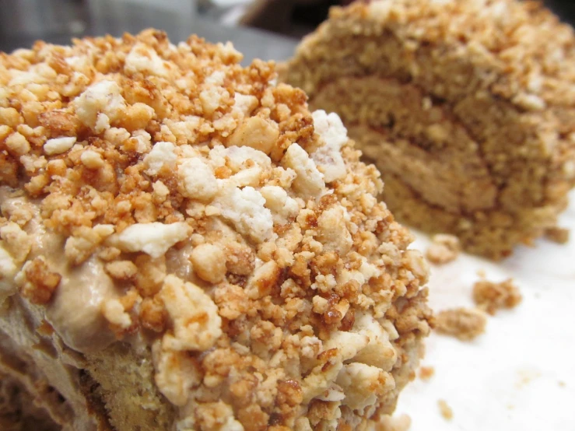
In this photo, of the nut piece at pixel (190, 316) and the cake crumb at pixel (496, 295), the one closer to the camera is the nut piece.
In real life, the crumb scattered on plate at pixel (461, 323) is about 1.2 cm long.
The span of the cake crumb at pixel (496, 295) along its longest direction is 1.2 cm.
Width-wise, the nut piece at pixel (190, 316) comes in at 0.9 cm.
